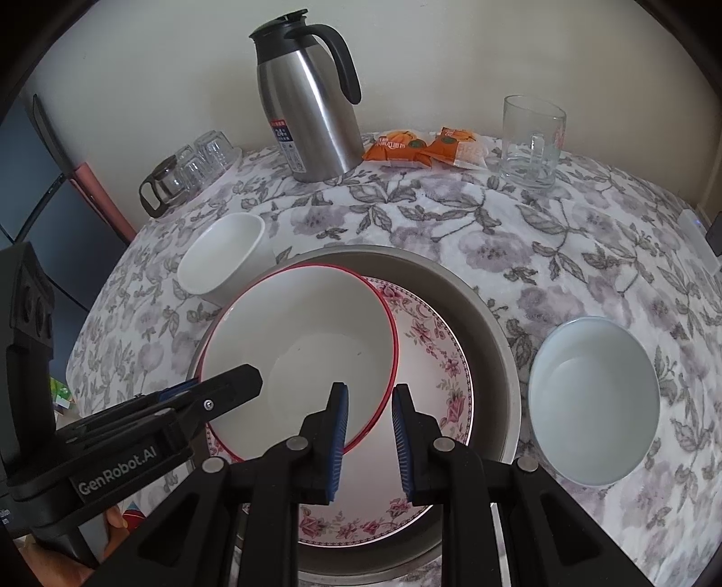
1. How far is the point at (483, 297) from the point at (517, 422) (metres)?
My estimate is 0.133 m.
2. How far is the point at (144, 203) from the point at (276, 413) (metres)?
My estimate is 0.630 m.
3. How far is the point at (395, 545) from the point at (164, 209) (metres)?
My estimate is 0.743 m.
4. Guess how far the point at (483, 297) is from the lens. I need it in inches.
It's roughly 9.2 in from the lens.
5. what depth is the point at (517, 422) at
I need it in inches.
The camera is 5.0 in from the point at (517, 422).
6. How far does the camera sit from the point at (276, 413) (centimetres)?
The point at (276, 413) sits about 16.8 cm away.
